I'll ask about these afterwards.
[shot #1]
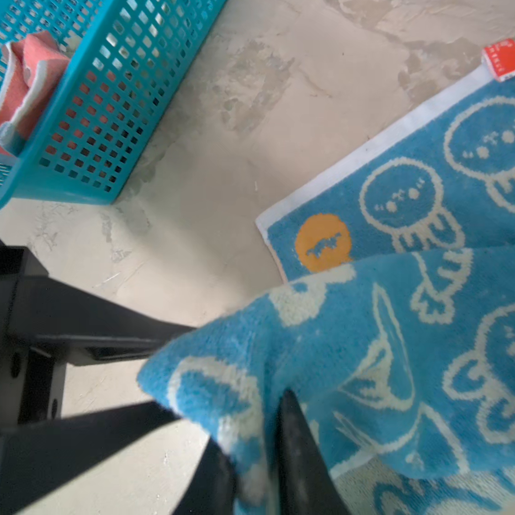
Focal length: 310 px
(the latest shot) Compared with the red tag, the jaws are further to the left in the image.
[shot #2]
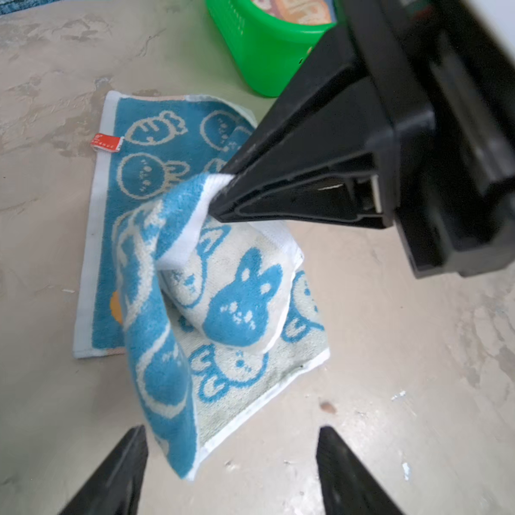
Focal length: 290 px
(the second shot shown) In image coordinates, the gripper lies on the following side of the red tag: right.
